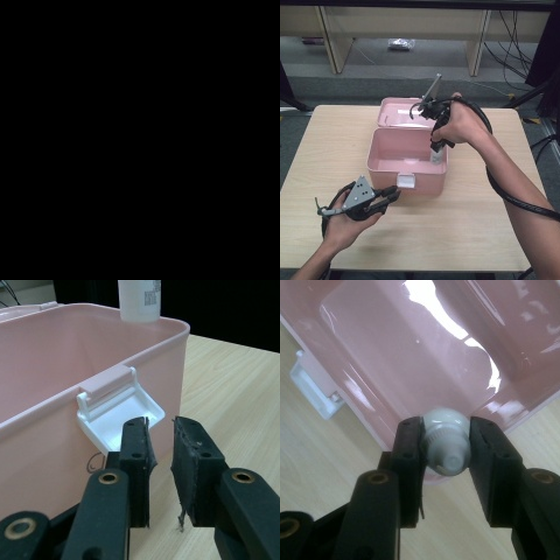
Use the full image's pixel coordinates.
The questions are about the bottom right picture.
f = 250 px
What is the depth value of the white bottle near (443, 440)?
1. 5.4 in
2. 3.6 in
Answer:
2
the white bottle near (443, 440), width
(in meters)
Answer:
0.016 m
